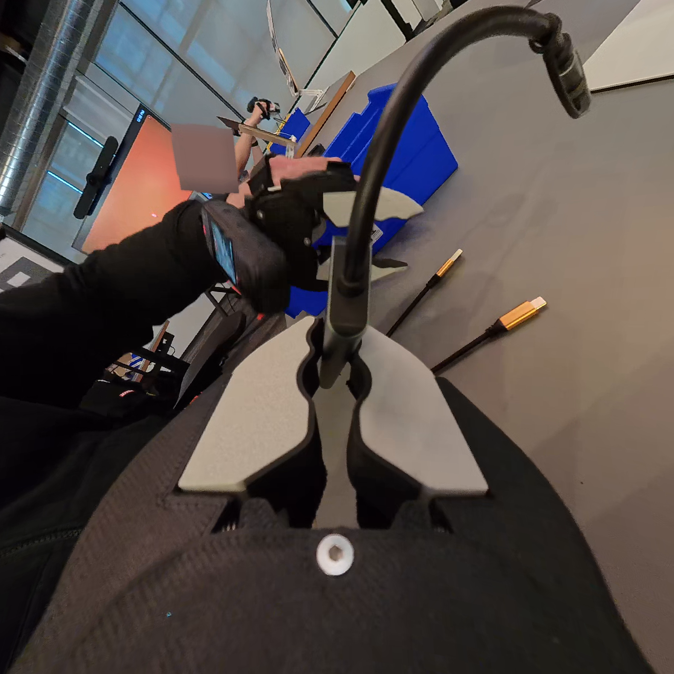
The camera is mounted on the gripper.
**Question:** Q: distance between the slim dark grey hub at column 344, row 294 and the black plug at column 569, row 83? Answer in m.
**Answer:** Roughly 0.117 m.

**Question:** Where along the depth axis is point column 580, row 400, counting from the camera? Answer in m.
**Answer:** Maybe 0.159 m.

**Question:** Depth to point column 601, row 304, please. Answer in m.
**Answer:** About 0.176 m from the camera.

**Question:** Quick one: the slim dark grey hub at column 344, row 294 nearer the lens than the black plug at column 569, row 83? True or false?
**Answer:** True

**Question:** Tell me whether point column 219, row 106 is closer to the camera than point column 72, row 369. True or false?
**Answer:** False

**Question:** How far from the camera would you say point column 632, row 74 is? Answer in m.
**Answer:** I'd say 0.238 m.

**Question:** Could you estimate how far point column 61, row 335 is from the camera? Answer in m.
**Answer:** I'd estimate 0.328 m.

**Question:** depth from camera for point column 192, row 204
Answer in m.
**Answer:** About 0.316 m.

